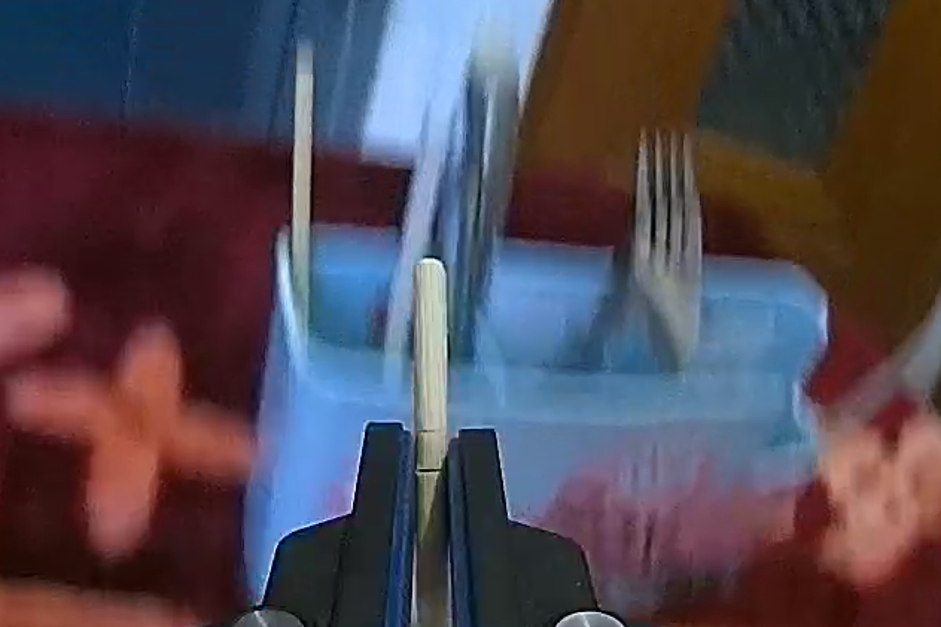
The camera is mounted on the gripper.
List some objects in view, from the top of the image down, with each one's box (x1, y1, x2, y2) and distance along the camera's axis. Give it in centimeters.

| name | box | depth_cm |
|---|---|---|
| metal fork | [631, 134, 703, 371] | 29.0 |
| light blue utensil holder | [246, 228, 828, 596] | 25.7 |

